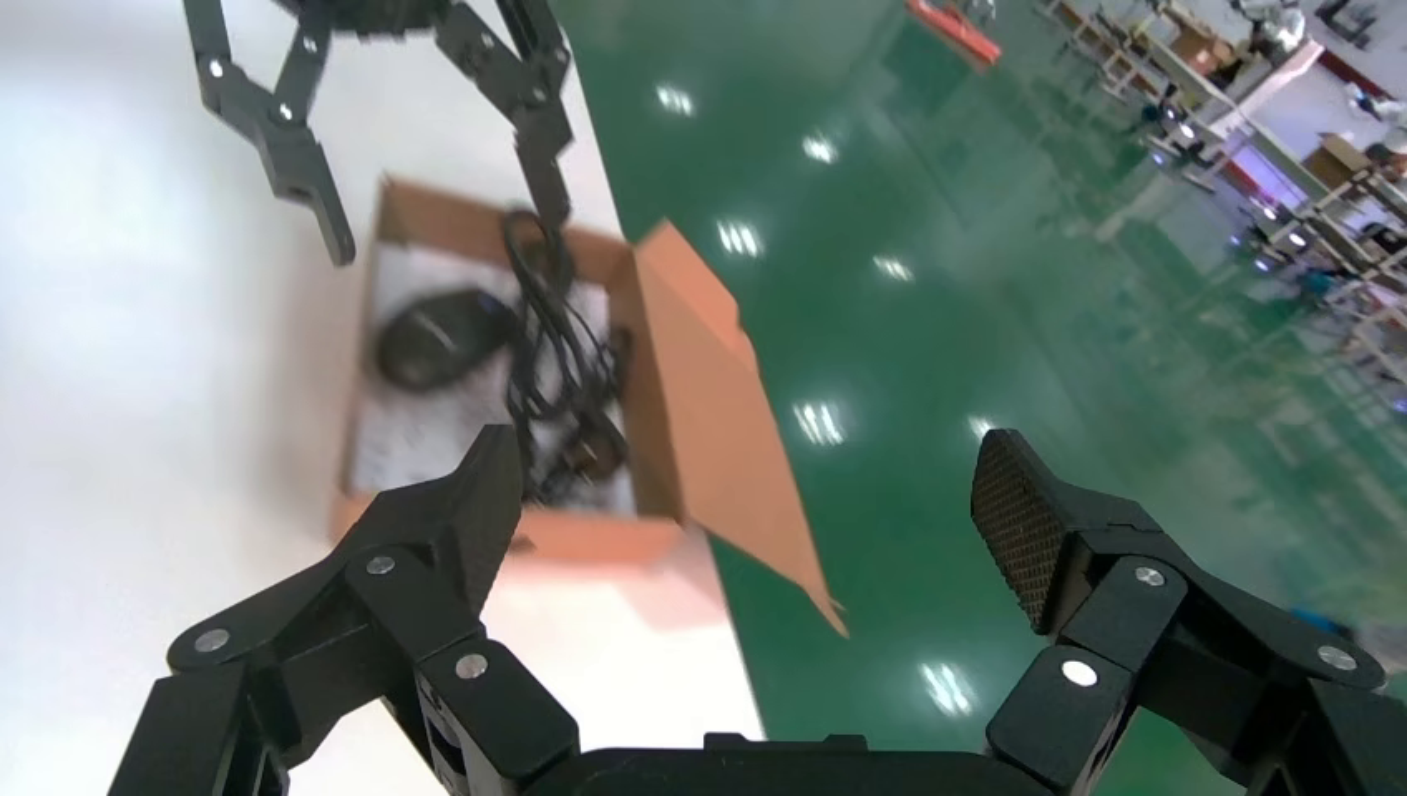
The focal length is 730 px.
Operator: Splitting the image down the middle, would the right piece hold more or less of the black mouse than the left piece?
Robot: less
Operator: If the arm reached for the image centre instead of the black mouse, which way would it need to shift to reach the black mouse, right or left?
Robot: left
